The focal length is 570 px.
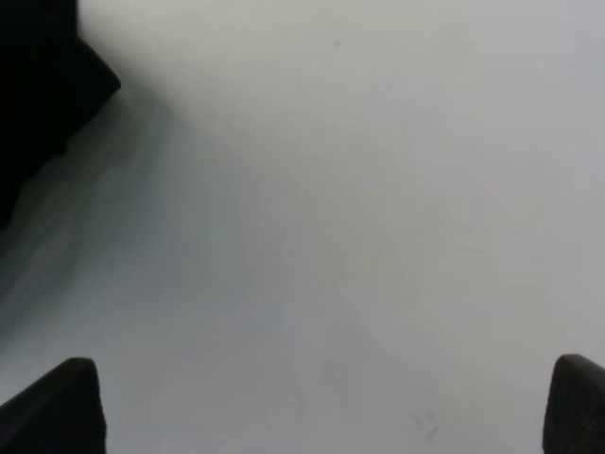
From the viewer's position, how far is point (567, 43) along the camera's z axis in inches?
7.98

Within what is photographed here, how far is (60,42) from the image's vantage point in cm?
20.6

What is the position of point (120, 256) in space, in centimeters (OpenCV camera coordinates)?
(-7.4, 1.1, 23.2)

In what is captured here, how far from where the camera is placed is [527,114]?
206 mm

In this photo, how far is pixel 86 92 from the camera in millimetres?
218

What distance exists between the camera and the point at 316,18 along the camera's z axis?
21.6cm

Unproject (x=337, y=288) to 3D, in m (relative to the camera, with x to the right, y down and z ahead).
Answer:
(0.012, 0.023, 0.218)

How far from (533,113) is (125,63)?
0.509ft

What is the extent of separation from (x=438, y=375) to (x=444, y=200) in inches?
2.55

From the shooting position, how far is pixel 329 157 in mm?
217

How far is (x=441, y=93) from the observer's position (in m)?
0.21

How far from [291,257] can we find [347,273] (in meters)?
0.02

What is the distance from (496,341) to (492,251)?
0.03 metres

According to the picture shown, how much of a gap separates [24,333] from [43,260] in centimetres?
3.1

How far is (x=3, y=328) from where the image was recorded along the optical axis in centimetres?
24.1

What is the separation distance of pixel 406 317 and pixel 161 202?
4.12 inches

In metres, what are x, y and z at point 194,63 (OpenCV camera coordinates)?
(-0.043, -0.064, 0.224)

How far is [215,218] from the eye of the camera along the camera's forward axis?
0.736 ft
